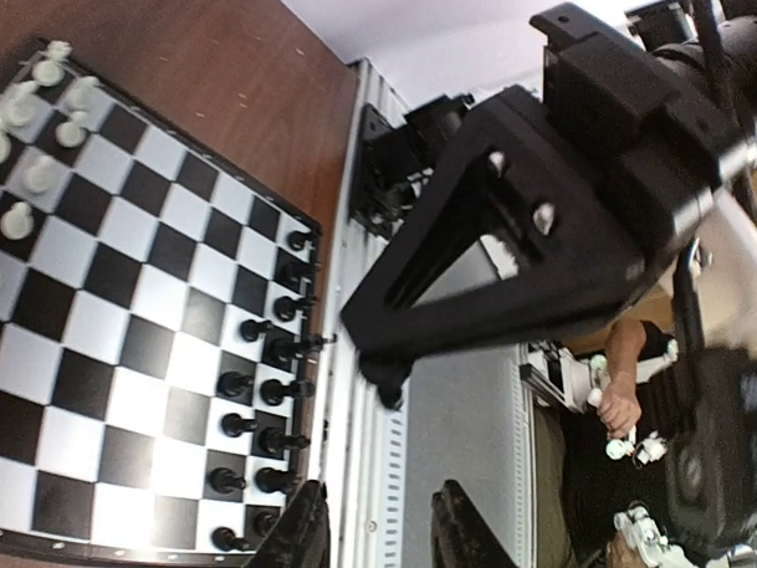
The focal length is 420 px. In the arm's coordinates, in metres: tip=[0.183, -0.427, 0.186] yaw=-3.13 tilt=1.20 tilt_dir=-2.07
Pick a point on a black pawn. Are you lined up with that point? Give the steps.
Black pawn: pixel (224, 537)
Where the gripper would land if lowered straight down: (143, 477)
Offset right in the image ≈ 0.053 m
Offset up in the image ≈ -0.029 m
Image right, in the arm's axes = (cos(yaw), sin(yaw)) = (cos(-3.13), sin(-3.13)) = (-1.000, -0.012)
Image up, in the arm's axes = (-sin(yaw), cos(yaw)) = (0.012, -1.000)
Move = offset right * image right + offset up * image up = 0.053 * (-1.000, -0.012) + (-0.029) * (0.012, -1.000) = (-0.053, 0.028) m
Target = tip + move = (0.183, -0.427) + (-0.053, 0.028) = (0.130, -0.399) m
Distance to move = sqrt((-0.053)^2 + 0.028^2) = 0.060 m
Lined up (within 0.02 m)? 0.060 >= 0.02, so no
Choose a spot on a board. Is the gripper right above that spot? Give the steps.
Board: pixel (155, 250)
Where the gripper would land if lowered straight down: (143, 477)
Offset right in the image ≈ -0.024 m, ignoring height (the point only appears right of the landing spot because of the viewpoint)
Offset up in the image ≈ 0.128 m
Image right, in the arm's axes = (cos(yaw), sin(yaw)) = (cos(-3.13), sin(-3.13)) = (-1.000, -0.012)
Image up, in the arm's axes = (-sin(yaw), cos(yaw)) = (0.012, -1.000)
Move = offset right * image right + offset up * image up = -0.024 * (-1.000, -0.012) + 0.128 * (0.012, -1.000) = (0.026, -0.128) m
Target = tip + move = (0.183, -0.427) + (0.026, -0.128) = (0.209, -0.555) m
Distance to move = sqrt(0.026^2 + (-0.128)^2) = 0.131 m
Lined up (within 0.02 m)? 0.131 >= 0.02, so no
